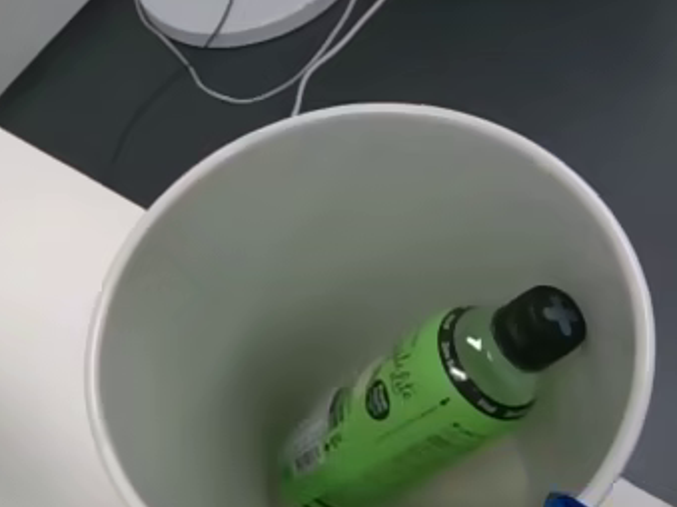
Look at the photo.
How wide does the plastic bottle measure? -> 5.8 cm.
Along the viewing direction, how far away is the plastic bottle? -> 34.3 cm.
